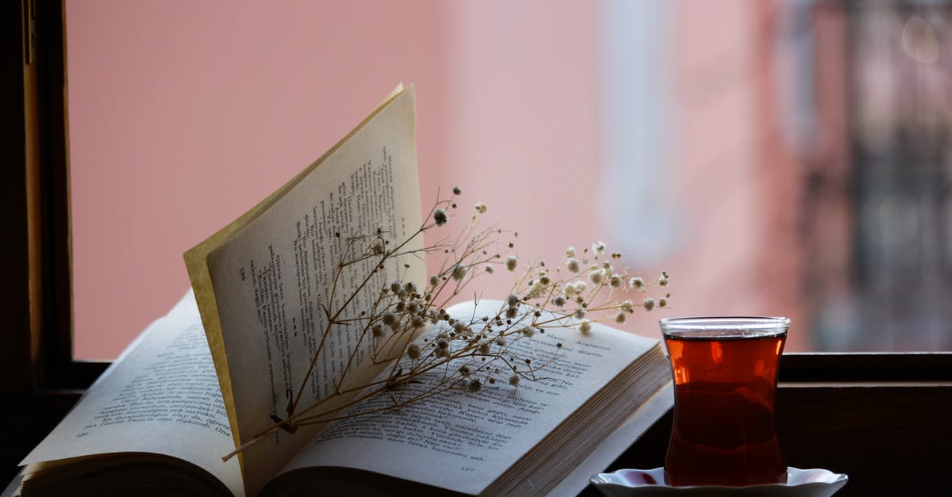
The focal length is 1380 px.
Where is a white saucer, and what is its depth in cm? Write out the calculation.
Location: (658, 487)
Endpoints: (594, 484), (843, 484)
Apparent span = 843 - 594 = 249 px
Real span ≈ 10.8 cm
Depth = focal length * real span / apparent span = 1380 * 10.8 / 249 = 59.9 cm
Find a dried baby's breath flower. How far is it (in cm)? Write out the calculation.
Location: (443, 335)
Endpoints: (233, 453), (663, 274)
Apparent span = sqrt((663 - 233)^2 + (453 - 274)^2) = 466 px
Real span ≈ 24.6 cm
Depth = focal length * real span / apparent span = 1380 * 24.6 / 466 = 72.8 cm
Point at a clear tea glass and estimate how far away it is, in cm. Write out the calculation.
Location: (724, 401)
Endpoints: (723, 484), (727, 317)
Apparent span = sqrt((727 - 723)^2 + (484 - 317)^2) = 167 px
Real span ≈ 7.6 cm
Depth = focal length * real span / apparent span = 1380 * 7.6 / 167 = 62.8 cm
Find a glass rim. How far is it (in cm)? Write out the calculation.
Location: (724, 325)
Endpoints: (660, 325), (789, 323)
Apparent span = sqrt((789 - 660)^2 + (325 - 323)^2) = 129 px
Real span ≈ 5.9 cm
Depth = focal length * real span / apparent span = 1380 * 5.9 / 129 = 63.1 cm
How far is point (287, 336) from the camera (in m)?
0.654
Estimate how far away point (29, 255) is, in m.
0.830
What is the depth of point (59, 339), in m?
0.856
